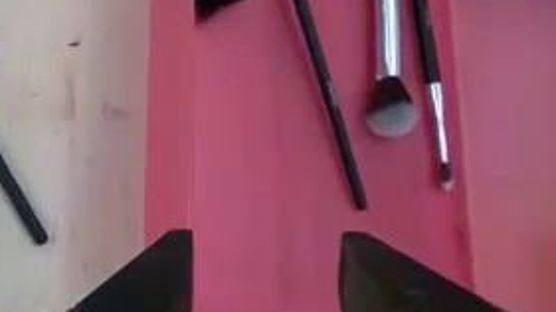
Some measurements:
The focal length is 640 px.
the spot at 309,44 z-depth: 299 millimetres
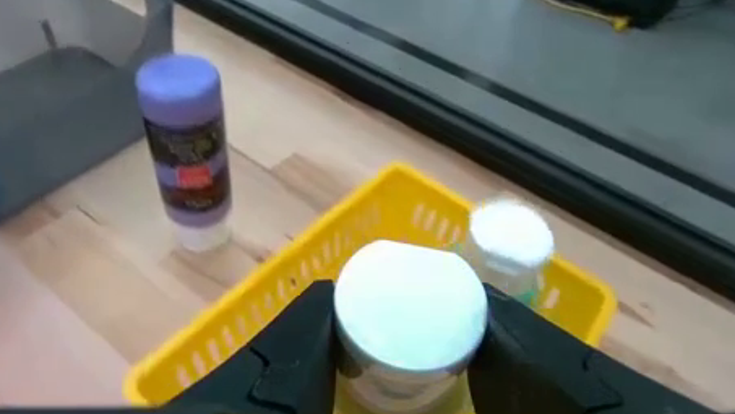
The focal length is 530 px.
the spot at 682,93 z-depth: 2134 millimetres
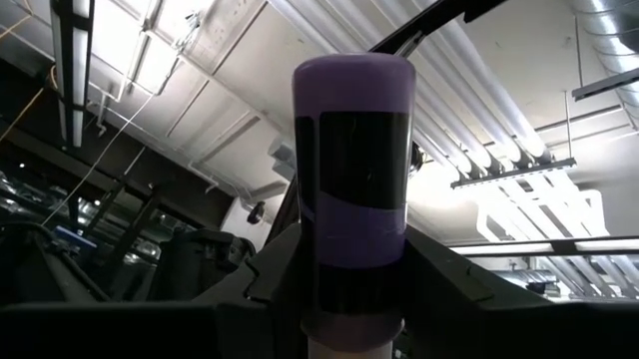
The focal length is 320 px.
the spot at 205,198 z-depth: 5106 millimetres
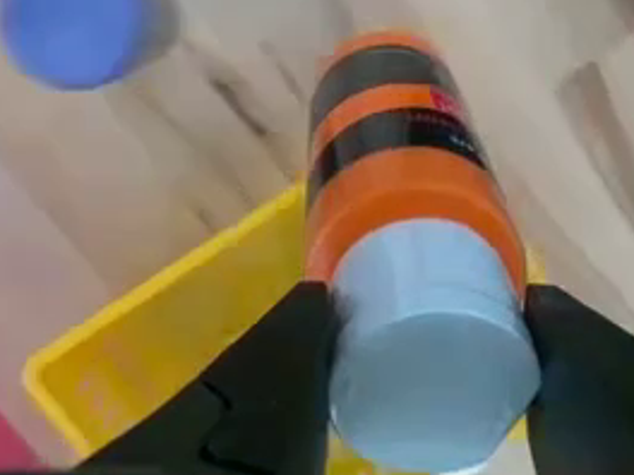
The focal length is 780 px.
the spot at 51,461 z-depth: 321 millimetres
